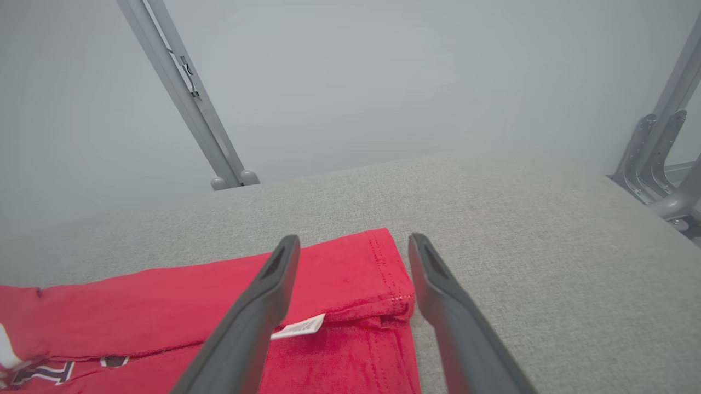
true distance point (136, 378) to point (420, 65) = 596 millimetres
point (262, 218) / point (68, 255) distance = 238 millimetres
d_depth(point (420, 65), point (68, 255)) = 216 millimetres
